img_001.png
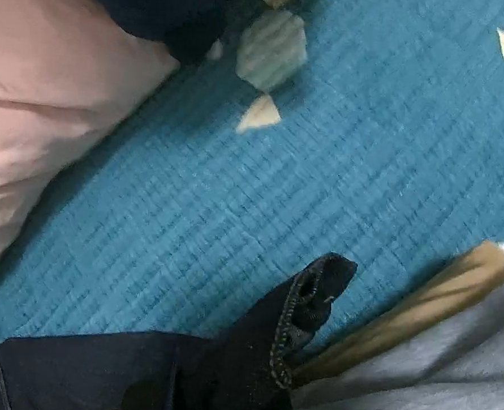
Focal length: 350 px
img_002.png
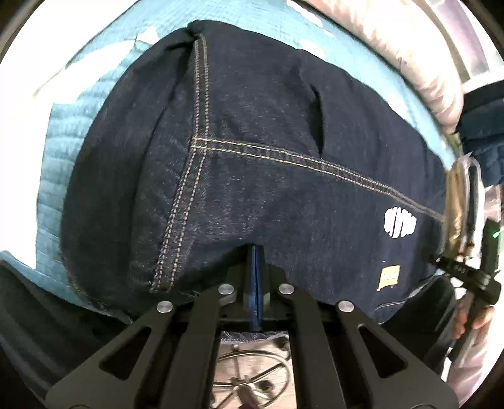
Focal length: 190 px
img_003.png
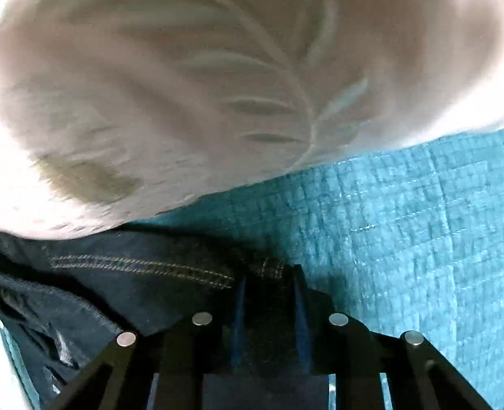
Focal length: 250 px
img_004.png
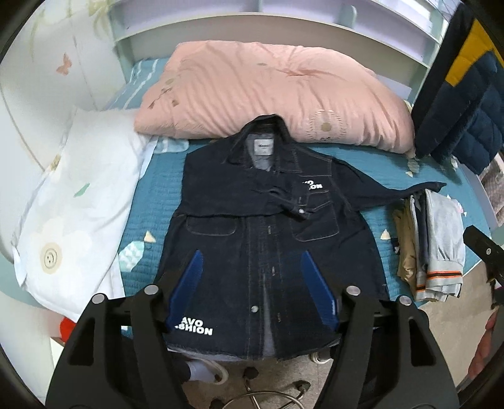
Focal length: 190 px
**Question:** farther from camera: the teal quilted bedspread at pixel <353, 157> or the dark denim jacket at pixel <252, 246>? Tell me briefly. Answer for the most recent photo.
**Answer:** The teal quilted bedspread, by depth.

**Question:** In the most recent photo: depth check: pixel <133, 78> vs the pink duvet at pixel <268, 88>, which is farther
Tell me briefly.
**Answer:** Looks like pixel <133, 78>.

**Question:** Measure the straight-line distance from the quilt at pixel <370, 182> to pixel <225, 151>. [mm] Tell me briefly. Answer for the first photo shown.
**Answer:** Estimated: 108 mm.

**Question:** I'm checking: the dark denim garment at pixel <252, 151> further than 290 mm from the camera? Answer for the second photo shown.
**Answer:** Nope.

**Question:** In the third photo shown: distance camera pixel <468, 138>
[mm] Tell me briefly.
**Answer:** I'd estimate 96 mm.

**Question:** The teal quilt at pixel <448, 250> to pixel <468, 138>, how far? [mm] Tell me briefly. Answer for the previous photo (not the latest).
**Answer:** I'd say 65 mm.

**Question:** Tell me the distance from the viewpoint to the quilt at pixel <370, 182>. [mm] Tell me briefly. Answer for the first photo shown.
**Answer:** I'd estimate 223 mm.

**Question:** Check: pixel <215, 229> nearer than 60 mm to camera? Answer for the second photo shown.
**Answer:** Nope.

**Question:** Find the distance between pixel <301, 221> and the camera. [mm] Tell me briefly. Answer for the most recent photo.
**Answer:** 448 mm.

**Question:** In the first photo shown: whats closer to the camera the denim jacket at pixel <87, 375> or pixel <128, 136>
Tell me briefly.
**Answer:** That would be the denim jacket at pixel <87, 375>.

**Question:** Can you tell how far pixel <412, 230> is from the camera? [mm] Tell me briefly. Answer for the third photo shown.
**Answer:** The depth is 105 mm.

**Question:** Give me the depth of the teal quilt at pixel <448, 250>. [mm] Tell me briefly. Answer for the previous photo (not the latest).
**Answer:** About 97 mm.

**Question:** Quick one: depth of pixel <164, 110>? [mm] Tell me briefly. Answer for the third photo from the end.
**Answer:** Approximately 105 mm.

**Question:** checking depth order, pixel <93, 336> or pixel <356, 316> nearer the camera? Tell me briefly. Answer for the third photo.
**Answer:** Pretty sure it's pixel <356, 316>.

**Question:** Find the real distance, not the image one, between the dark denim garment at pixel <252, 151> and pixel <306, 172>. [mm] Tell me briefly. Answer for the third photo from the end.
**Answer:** I get 40 mm.

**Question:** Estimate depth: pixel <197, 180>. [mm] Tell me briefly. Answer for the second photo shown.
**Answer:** That's 106 mm.

